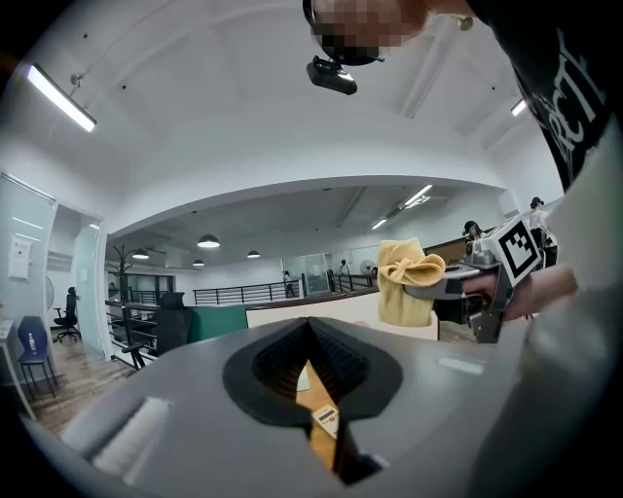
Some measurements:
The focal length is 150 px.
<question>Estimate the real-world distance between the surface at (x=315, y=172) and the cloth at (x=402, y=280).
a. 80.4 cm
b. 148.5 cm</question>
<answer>b</answer>
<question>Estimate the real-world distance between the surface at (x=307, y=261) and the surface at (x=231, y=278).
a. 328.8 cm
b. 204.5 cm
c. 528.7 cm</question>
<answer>a</answer>
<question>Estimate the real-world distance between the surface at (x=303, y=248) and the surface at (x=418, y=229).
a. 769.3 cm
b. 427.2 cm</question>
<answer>b</answer>
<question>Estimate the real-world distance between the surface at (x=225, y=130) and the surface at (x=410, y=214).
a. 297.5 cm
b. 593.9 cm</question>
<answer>b</answer>
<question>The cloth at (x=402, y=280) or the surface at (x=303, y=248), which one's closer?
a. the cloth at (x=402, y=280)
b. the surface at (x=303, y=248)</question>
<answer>a</answer>
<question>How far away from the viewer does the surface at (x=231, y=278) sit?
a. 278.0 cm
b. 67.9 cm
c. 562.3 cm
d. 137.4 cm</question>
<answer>c</answer>
